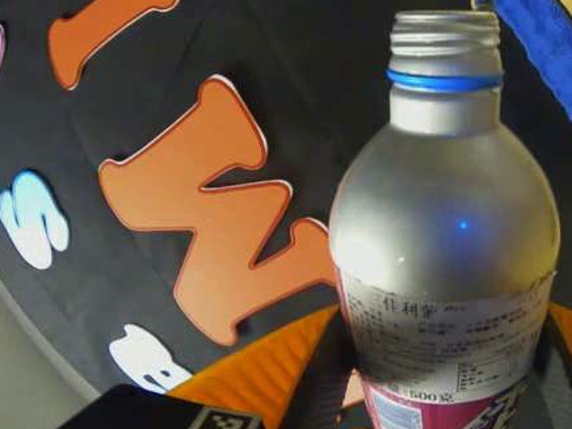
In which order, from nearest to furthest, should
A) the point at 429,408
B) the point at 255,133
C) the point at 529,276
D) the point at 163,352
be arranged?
1. the point at 529,276
2. the point at 429,408
3. the point at 255,133
4. the point at 163,352

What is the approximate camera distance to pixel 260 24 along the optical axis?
54.6 centimetres

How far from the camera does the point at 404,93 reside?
8.4 centimetres

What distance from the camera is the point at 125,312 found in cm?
75.6

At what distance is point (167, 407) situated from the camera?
88mm

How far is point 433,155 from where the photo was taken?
0.276 ft

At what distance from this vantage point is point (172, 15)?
0.580 metres

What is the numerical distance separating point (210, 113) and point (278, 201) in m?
0.173

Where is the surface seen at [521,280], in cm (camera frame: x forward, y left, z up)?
(8.1, -5.0, -1.8)

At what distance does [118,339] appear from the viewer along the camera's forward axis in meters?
0.794

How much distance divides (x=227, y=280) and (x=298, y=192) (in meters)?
0.198

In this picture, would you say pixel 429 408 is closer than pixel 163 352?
Yes

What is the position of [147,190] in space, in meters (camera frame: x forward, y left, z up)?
(0.655, 0.227, 0.033)

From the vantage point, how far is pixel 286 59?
54.4 cm

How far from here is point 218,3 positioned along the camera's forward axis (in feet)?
1.829

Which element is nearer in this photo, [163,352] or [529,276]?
[529,276]

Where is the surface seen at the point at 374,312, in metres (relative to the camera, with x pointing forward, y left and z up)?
(0.099, -0.020, -0.028)

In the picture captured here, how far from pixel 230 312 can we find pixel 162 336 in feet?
0.602

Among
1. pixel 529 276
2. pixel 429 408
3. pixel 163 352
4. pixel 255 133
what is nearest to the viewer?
pixel 529 276

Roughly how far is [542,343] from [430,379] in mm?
41

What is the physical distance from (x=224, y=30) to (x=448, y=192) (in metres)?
0.579

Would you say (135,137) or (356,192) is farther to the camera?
(135,137)

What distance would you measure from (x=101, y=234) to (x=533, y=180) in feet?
2.487
